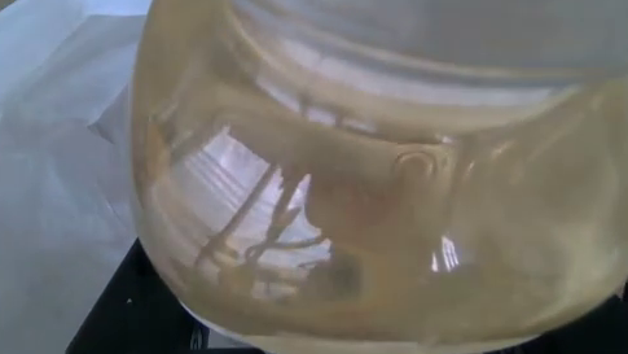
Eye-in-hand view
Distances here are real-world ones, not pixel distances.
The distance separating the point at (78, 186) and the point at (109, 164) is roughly 1.8 cm.
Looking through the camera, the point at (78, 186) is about 19.6 cm away.
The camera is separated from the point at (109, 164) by 20.5 cm.
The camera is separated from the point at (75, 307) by 18.0 cm.
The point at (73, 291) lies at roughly 18.3 cm from the camera.
